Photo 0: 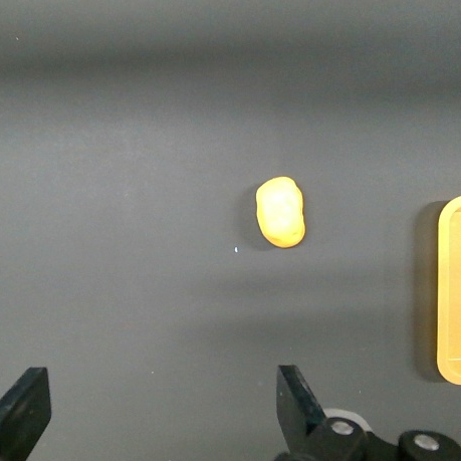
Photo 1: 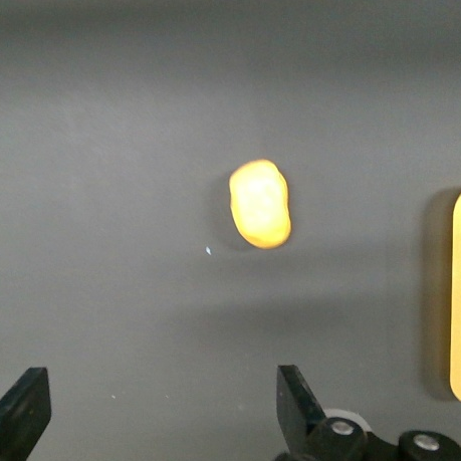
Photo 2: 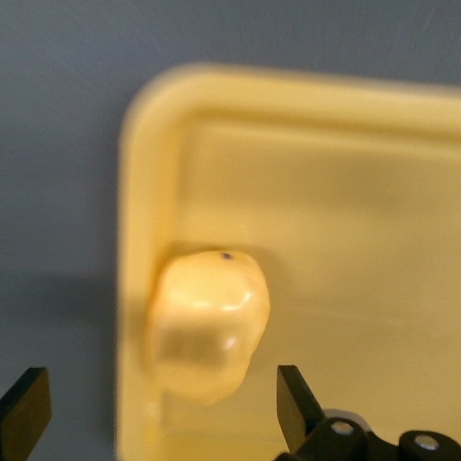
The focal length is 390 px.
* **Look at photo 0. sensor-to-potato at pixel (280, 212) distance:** 500 mm.
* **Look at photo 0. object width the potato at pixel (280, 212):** 62 mm.
